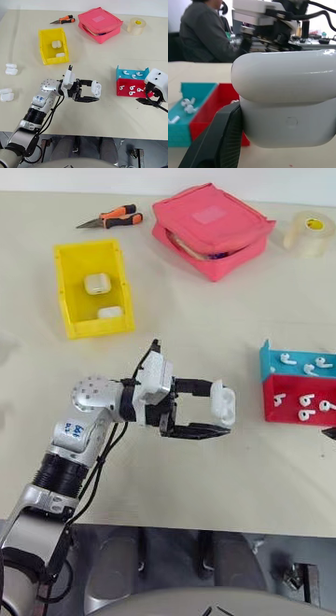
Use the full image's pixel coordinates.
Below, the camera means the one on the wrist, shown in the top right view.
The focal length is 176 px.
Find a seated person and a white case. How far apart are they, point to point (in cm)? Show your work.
Seated person: pixel (204, 31), depth ~ 96.5 cm
White case: pixel (291, 101), depth ~ 7.7 cm
Difference in the image plane ~ 54.1 cm
Depth difference = 96.5 - 7.7 = 88.8 cm
Straight-line distance = sqrt(difference in the image plane**2 + depth difference**2) = sqrt(54.1**2 + 88.8**2) = 104.0 cm
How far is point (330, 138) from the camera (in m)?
0.090
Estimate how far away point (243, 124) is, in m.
0.093
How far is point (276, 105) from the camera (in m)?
0.081
